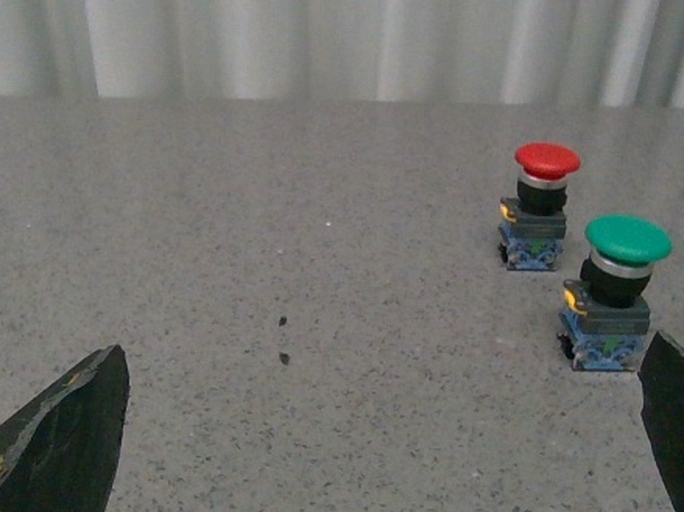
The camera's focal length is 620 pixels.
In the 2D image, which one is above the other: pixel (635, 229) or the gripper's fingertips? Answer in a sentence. Pixel (635, 229) appears above the gripper's fingertips in the 2D image.
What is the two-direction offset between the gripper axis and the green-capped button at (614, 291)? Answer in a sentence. It's 13.4 cm right and 10.5 cm down in the gripper's frame.
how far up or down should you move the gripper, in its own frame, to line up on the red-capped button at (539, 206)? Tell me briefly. Shift 10.9 cm down.
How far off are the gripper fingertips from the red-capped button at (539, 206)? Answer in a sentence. Measured from the fingertips, the red-capped button at (539, 206) is 31.1 cm away.
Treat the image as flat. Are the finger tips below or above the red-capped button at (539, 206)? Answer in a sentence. The finger tips appear below the red-capped button at (539, 206) in the image.
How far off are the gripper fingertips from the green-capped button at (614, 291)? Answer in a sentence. Measured from the fingertips, the green-capped button at (614, 291) is 23.7 cm away.
